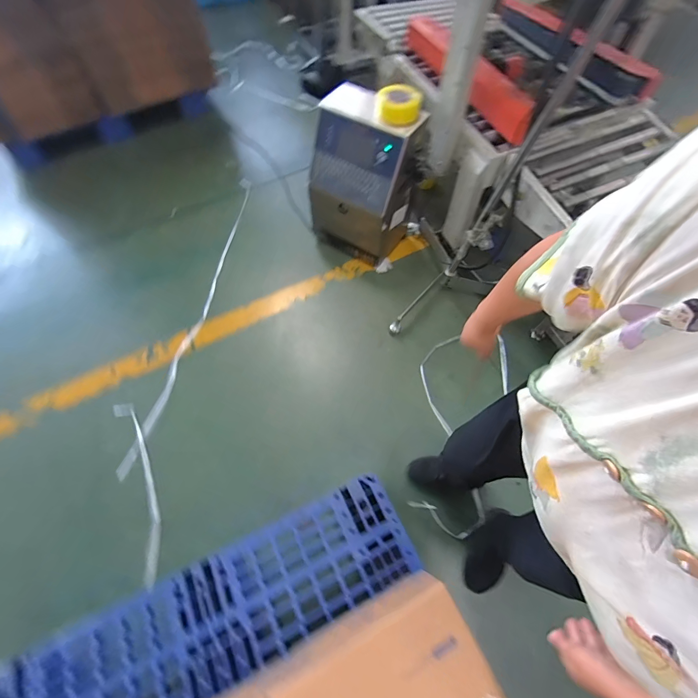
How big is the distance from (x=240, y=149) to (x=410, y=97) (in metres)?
1.218

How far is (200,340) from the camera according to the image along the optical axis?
1332 millimetres

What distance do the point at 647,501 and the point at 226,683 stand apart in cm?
104.2

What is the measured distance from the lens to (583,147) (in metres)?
1.204

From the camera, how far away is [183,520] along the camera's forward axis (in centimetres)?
107.5

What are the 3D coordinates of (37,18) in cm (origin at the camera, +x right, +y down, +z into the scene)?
(-122.0, -129.5, 136.0)

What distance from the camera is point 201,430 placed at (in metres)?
1.184

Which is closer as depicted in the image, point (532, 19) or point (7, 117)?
point (532, 19)

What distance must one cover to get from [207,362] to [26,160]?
4.946 feet

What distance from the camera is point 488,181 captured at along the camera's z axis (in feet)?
3.935

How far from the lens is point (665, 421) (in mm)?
161

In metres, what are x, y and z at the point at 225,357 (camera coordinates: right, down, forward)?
(-0.451, 0.032, 1.267)

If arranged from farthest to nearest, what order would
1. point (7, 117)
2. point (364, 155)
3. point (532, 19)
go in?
point (7, 117) → point (532, 19) → point (364, 155)

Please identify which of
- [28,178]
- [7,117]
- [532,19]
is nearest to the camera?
[532,19]

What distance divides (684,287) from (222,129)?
235.4cm

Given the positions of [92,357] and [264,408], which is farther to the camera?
[92,357]

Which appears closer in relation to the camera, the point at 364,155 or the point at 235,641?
the point at 235,641

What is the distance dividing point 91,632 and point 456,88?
186.1 cm

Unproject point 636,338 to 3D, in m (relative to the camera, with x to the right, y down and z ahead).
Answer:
(0.135, -0.005, 0.163)

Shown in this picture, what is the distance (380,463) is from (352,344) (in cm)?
46.0

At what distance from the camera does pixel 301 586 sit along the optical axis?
2.941 ft

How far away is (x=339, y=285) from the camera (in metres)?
1.467

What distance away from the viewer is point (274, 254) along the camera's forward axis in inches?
66.62
